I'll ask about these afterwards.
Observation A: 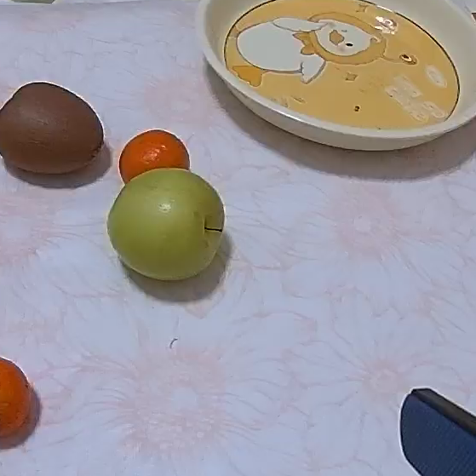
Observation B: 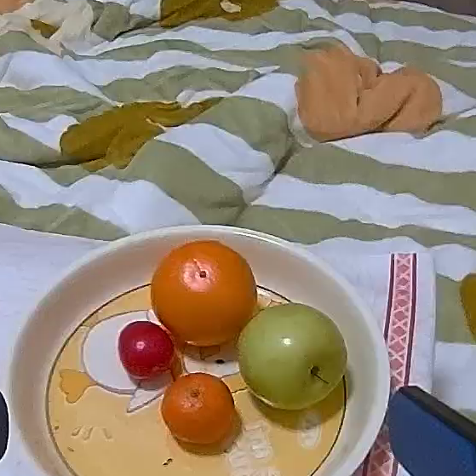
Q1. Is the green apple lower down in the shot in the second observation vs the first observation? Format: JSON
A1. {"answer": "yes"}

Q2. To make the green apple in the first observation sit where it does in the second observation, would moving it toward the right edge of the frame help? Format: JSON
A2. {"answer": "yes"}

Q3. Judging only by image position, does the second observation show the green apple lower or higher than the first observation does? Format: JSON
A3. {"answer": "lower"}

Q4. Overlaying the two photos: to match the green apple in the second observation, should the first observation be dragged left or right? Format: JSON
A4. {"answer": "right"}

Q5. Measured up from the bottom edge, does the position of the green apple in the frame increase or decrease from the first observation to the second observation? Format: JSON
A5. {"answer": "decrease"}

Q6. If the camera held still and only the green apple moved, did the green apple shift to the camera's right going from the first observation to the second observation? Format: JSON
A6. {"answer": "yes"}

